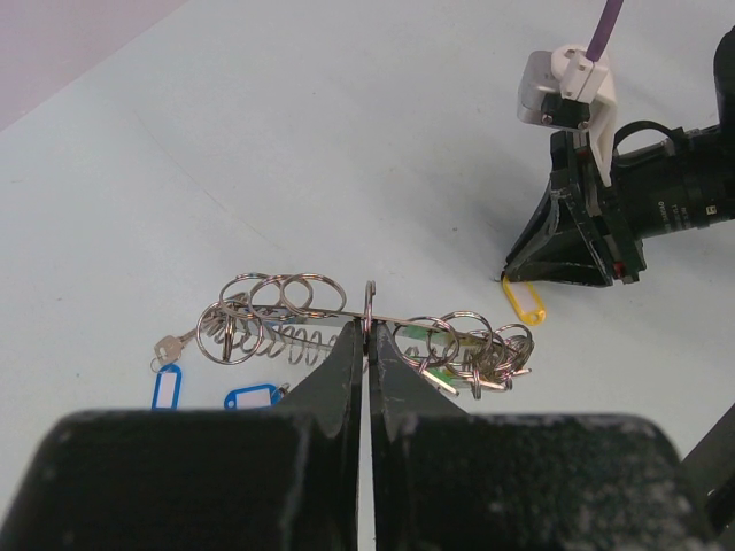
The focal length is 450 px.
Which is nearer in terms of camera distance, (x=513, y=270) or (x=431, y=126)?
(x=513, y=270)

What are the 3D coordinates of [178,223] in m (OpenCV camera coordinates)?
(-0.192, -0.056, 0.444)

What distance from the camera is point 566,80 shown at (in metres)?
0.23

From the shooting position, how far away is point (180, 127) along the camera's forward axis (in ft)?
1.59

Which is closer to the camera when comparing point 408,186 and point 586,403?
point 586,403

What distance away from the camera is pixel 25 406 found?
15.62 inches

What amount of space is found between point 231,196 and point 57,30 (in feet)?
0.87

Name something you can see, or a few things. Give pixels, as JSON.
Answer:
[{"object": "keyring", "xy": [298, 310]}]

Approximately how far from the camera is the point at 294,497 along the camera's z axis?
0.03m

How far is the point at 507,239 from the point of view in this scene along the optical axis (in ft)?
1.31

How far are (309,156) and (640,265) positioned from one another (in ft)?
1.02

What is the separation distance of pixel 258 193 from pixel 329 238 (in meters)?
0.09

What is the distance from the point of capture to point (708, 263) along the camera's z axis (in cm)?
37.3

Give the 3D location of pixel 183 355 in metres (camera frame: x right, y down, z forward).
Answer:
(-0.167, 0.068, 0.397)

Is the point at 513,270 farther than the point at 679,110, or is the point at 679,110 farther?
the point at 679,110

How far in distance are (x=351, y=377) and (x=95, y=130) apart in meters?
0.53

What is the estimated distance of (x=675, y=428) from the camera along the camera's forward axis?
0.34 metres

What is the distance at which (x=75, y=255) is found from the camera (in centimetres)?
44.5
